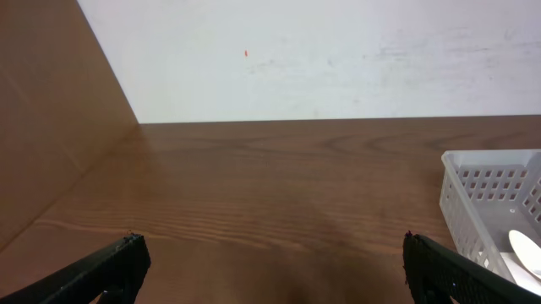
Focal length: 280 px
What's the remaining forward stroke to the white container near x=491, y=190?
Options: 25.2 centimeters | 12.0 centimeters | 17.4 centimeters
25.2 centimeters
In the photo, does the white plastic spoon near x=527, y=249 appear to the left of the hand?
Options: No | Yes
No
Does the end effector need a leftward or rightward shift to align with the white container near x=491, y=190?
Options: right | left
right
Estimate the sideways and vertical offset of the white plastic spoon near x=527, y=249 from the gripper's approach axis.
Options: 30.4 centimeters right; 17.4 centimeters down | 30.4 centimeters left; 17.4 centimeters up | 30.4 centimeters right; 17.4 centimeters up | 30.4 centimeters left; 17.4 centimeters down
30.4 centimeters right; 17.4 centimeters down
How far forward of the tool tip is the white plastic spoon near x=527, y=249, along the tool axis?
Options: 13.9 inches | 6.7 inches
6.7 inches
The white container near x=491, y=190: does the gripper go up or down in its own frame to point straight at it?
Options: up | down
down
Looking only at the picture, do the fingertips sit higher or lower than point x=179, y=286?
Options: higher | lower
higher
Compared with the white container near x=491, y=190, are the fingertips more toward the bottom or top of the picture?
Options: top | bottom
bottom
